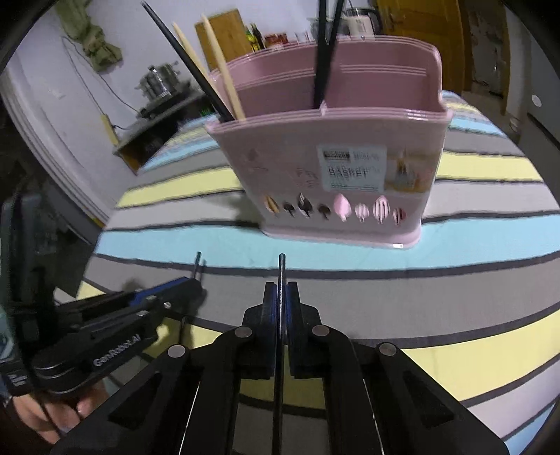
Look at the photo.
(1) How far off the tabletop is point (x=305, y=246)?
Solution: It's 0 millimeters up.
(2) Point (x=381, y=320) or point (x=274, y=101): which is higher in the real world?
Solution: It's point (x=274, y=101).
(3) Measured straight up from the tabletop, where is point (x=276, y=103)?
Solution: Its height is 99 millimeters.
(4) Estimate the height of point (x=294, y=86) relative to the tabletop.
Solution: Its height is 110 millimeters.
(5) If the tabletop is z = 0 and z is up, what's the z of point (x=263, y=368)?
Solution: It's 80 millimeters up.
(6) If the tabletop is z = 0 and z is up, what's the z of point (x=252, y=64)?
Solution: It's 126 millimeters up.
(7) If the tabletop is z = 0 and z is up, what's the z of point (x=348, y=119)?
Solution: It's 104 millimeters up.
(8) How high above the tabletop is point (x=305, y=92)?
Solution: It's 104 millimeters up.
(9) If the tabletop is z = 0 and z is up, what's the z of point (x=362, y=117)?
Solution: Its height is 105 millimeters.
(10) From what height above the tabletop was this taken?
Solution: The camera is at 153 millimeters.
